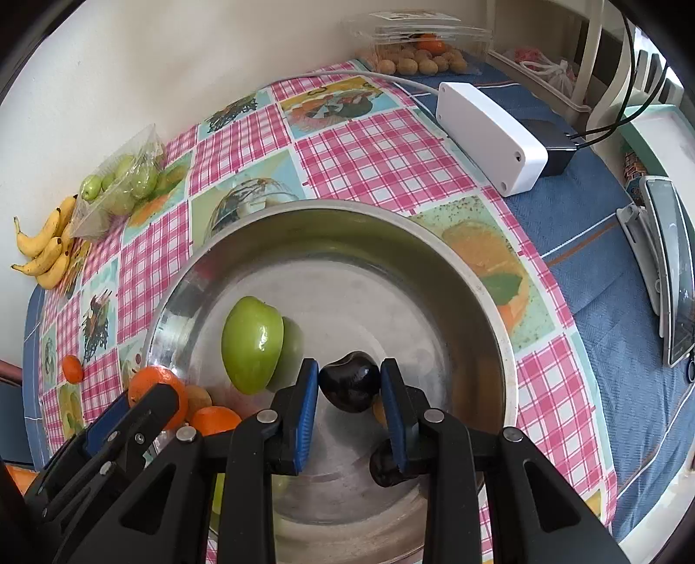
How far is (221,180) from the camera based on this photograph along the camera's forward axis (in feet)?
0.76

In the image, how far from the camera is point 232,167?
234mm

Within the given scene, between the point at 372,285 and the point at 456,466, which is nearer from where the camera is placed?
the point at 456,466

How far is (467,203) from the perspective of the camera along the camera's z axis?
0.577 ft

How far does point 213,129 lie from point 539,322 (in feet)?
1.40

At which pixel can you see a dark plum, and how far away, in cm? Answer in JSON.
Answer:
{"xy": [349, 382], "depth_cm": 11.2}

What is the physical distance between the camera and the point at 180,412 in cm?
12.3

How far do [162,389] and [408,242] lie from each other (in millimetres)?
157

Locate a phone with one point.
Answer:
(670,269)

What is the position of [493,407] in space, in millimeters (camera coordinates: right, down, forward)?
(73, 54, 110)

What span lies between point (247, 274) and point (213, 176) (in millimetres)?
142

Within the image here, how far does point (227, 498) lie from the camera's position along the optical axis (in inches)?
1.76

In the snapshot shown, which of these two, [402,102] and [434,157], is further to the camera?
[402,102]

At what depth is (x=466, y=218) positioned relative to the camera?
0.17 meters

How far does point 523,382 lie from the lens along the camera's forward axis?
0.428ft

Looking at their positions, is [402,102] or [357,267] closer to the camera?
[357,267]

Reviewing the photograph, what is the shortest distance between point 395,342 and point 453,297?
1.70 inches

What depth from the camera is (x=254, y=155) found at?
0.23 meters

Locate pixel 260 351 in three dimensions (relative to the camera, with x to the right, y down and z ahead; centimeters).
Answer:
(-4.7, 2.9, 13.8)
